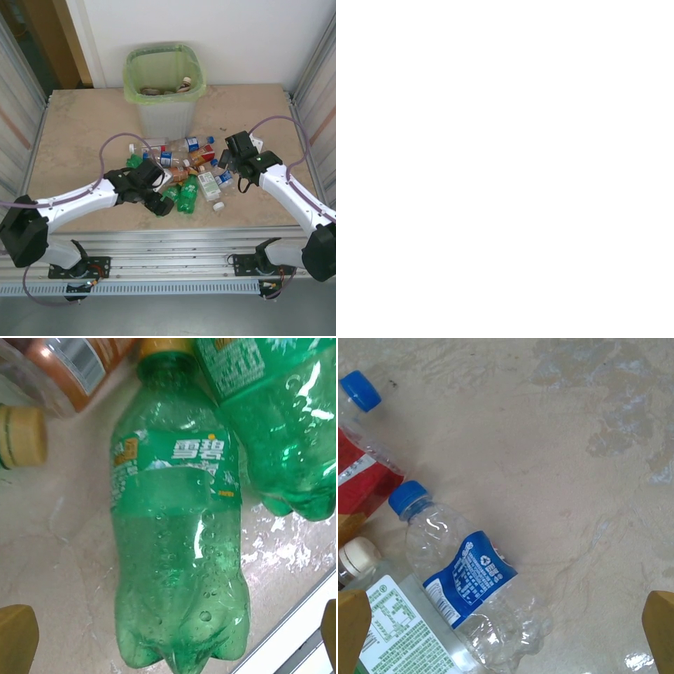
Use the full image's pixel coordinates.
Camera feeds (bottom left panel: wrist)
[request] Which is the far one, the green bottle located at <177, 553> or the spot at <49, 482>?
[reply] the spot at <49, 482>
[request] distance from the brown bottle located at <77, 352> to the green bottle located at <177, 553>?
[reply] roughly 8.9 centimeters
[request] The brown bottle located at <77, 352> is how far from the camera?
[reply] roughly 11.9 centimeters
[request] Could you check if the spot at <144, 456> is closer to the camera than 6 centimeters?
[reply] no
